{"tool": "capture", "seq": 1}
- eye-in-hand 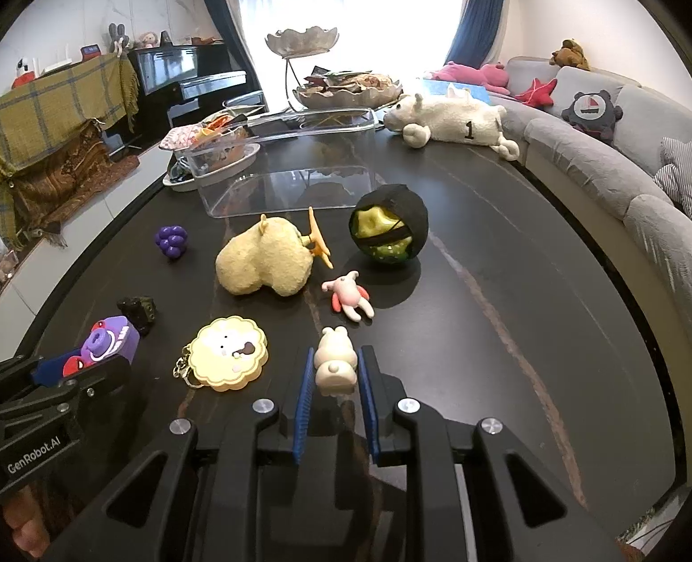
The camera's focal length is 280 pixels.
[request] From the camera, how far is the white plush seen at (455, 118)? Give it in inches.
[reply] 17.8 inches.
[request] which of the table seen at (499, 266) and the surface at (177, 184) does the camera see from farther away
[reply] The surface at (177, 184).
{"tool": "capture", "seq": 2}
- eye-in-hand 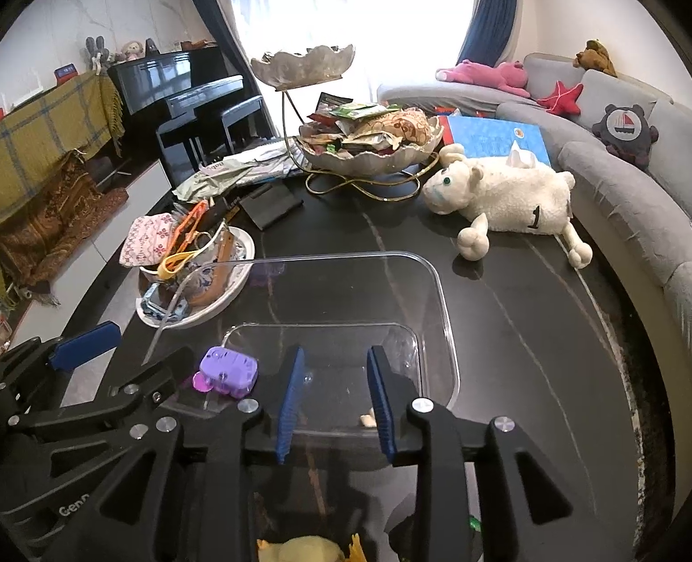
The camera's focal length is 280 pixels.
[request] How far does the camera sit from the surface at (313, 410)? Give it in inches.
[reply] 9.1 inches.
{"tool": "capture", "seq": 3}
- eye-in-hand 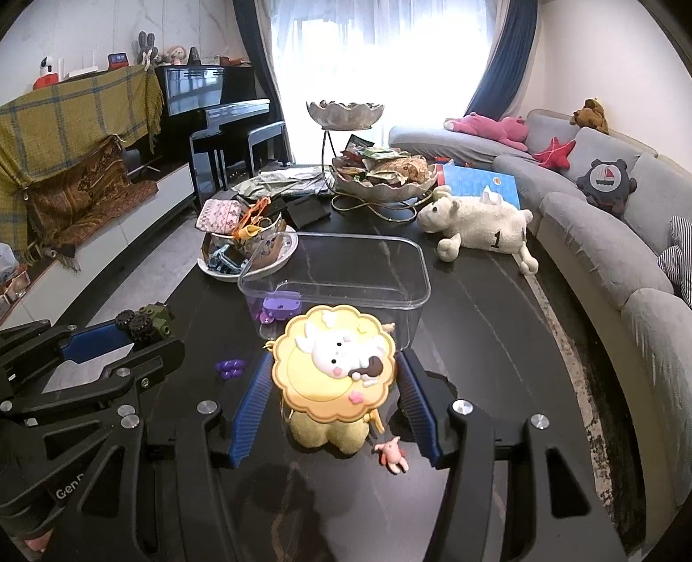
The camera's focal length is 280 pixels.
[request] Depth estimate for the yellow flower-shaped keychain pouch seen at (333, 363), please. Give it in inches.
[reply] 4.4 inches.
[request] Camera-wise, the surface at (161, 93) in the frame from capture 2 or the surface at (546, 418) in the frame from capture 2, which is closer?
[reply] The surface at (546, 418) in the frame from capture 2.
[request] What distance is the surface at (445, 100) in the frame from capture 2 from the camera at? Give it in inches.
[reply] 53.4 inches.
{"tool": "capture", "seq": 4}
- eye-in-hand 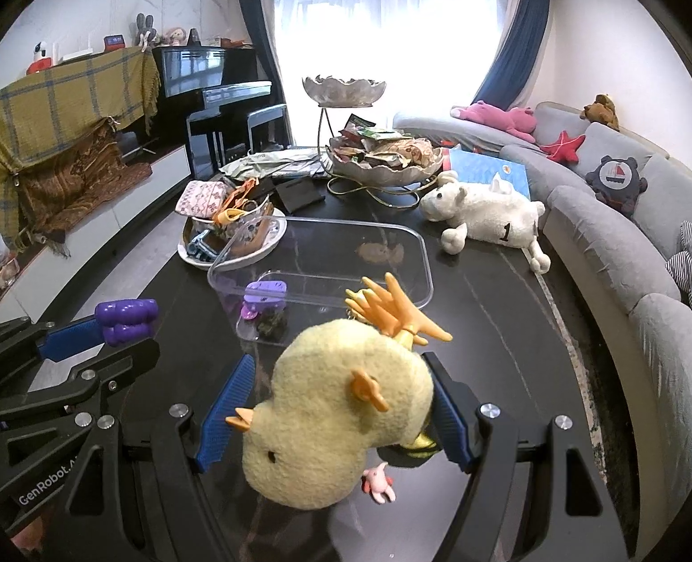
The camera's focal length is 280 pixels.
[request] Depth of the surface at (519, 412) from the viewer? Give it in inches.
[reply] 9.6 inches.
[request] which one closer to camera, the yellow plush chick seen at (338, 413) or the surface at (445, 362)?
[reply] The yellow plush chick seen at (338, 413).
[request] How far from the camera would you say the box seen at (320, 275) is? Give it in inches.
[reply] 16.2 inches.
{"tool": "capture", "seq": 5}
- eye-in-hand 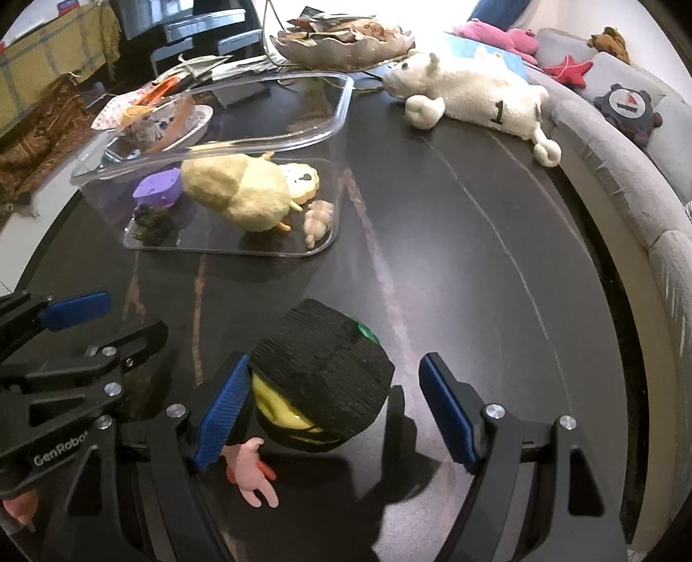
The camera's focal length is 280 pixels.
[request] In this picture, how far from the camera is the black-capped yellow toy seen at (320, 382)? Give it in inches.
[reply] 3.5 inches.
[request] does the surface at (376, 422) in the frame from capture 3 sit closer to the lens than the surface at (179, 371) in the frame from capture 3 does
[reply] Yep.
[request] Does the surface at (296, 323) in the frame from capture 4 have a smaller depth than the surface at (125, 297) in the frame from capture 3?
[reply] Yep.
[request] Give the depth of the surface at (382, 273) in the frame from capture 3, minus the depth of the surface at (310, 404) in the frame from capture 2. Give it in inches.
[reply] 8.3 inches.
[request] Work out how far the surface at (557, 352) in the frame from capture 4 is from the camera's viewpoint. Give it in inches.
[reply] 11.9 inches.
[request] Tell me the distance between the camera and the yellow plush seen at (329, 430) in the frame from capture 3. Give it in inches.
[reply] 9.3 inches.
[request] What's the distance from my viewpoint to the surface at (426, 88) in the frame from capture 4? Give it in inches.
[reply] 79.8 inches.
